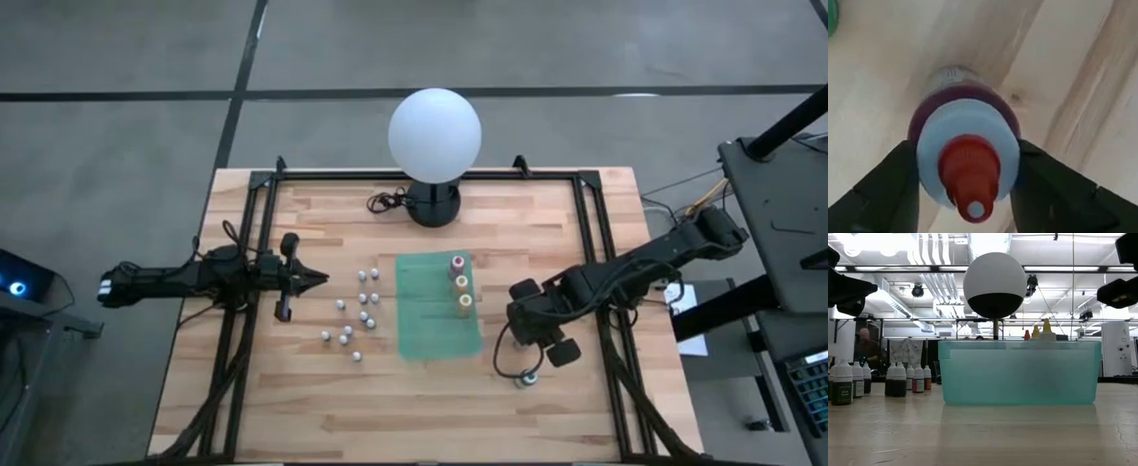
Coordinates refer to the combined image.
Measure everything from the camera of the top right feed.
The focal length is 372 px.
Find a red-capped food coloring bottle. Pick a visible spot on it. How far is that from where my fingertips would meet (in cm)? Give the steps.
Where the fingertips would meet: at (971, 161), depth ≈ 10.9 cm
Red-capped food coloring bottle: at (965, 151), depth ≈ 8.9 cm
Forward = object depth - fingertip depth = 8.9 - 10.9 = -2.0 cm
Right of the fingertips ≈ -0.3 cm
Down from the fingertips ≈ -0.6 cm
Straight-line distance = √(forward² + right² + down²) = √((-2.0)² + (-0.3)² + (-0.6)²) = 2.1 cm
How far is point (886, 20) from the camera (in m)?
0.187
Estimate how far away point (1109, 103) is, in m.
0.187
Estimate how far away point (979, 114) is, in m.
0.095
